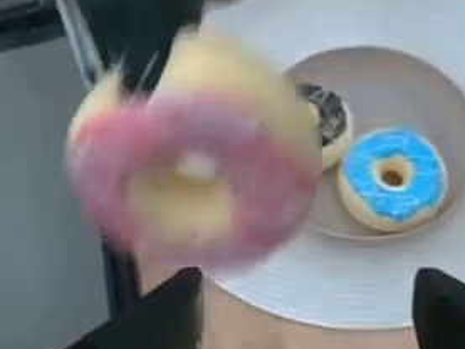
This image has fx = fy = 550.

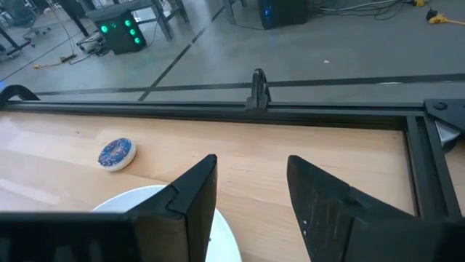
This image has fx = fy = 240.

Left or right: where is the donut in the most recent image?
Left
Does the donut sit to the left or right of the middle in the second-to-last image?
Right
